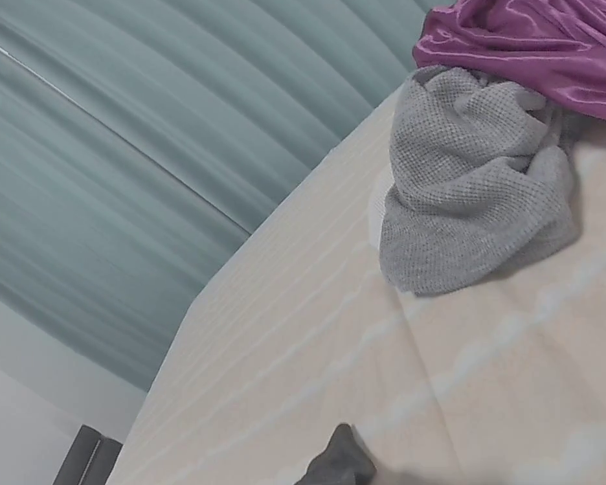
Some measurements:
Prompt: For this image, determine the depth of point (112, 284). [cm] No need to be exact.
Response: 195

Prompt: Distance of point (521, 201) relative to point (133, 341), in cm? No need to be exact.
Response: 249

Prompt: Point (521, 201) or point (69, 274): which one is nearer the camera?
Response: point (521, 201)

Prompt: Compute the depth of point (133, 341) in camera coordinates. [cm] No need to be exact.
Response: 216

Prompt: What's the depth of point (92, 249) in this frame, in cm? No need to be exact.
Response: 184

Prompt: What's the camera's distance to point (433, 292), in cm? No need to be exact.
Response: 23

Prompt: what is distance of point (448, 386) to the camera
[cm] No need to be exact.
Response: 16

